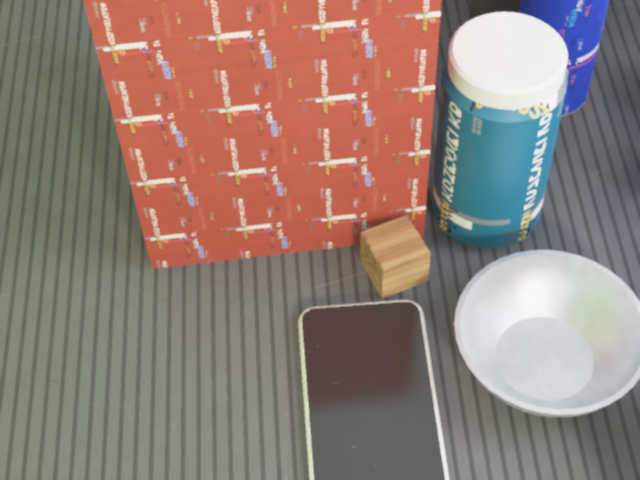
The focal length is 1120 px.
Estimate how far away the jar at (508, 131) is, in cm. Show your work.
Actual span ~ 6.5 cm
Edge pixels: (438, 117), (554, 141)
Span in the image = sqrt((554 - 438)**2 + (141 - 117)**2) = 118 px
Distance = focal length * actual span / span in the image = 1120 * 6.5 / 118 = 61.7 cm
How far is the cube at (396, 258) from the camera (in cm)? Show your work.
Actual span ~ 4.1 cm
Edge pixels: (383, 224), (407, 287)
Span in the image = sqrt((407 - 383)**2 + (287 - 224)**2) = 67 px
Distance = focal length * actual span / span in the image = 1120 * 4.1 / 67 = 68.5 cm
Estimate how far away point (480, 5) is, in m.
0.779
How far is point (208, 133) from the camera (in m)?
0.597
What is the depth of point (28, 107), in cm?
77.2
